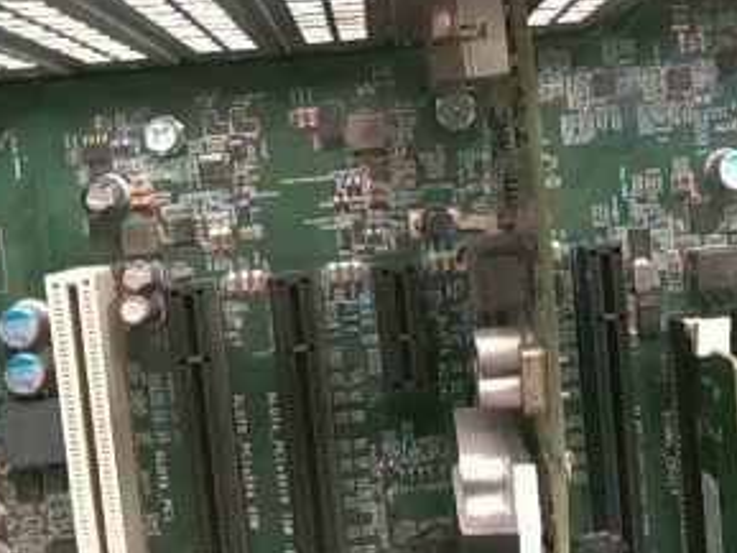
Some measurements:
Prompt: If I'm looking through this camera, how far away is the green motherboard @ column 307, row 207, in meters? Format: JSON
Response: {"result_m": 0.205}

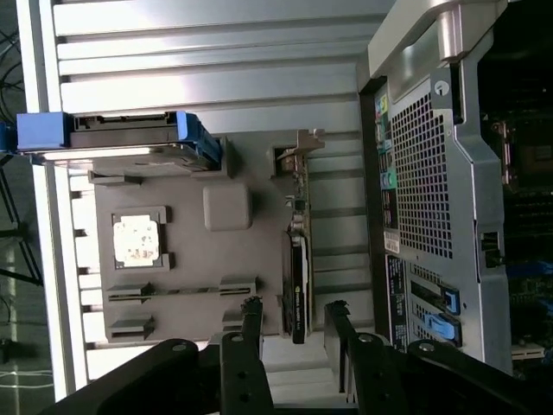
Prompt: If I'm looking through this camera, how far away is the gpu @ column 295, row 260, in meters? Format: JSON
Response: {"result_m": 0.274}

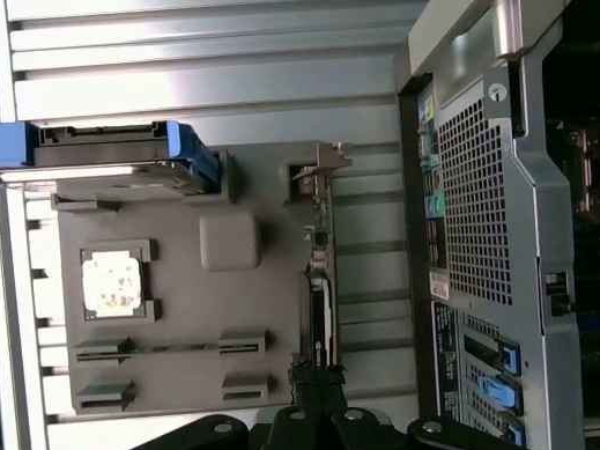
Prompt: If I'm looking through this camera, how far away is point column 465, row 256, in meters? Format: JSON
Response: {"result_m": 0.284}

